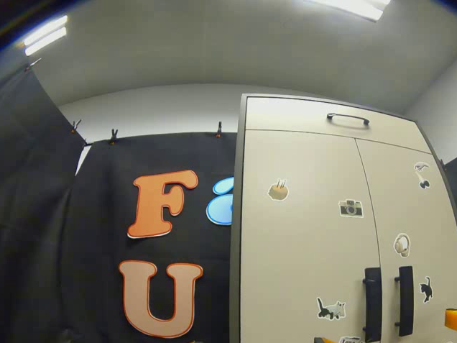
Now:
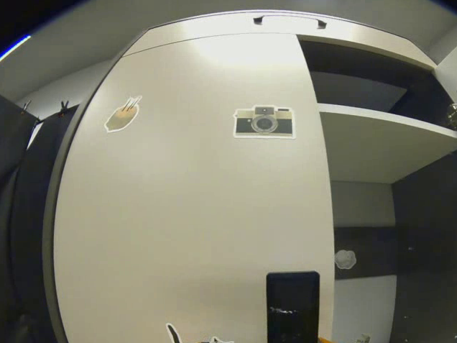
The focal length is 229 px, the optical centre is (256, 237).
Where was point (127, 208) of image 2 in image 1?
[297, 244]
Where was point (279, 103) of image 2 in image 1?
[355, 197]
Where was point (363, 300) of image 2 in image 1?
hidden
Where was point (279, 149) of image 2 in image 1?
[358, 224]
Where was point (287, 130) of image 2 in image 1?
[360, 213]
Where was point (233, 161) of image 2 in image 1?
[342, 227]
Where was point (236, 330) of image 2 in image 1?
[346, 296]
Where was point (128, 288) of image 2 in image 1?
[299, 282]
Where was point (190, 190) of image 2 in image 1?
[326, 239]
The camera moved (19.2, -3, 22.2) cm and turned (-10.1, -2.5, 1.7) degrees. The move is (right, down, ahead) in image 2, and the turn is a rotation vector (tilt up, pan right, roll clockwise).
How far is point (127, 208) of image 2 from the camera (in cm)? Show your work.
In image 1: (297, 244)
Lens distortion: too large to triangulate
Estimated depth: about 16.5 cm
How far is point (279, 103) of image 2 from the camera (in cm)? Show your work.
In image 1: (355, 197)
Lens distortion: too large to triangulate
Estimated depth: about 17.2 cm
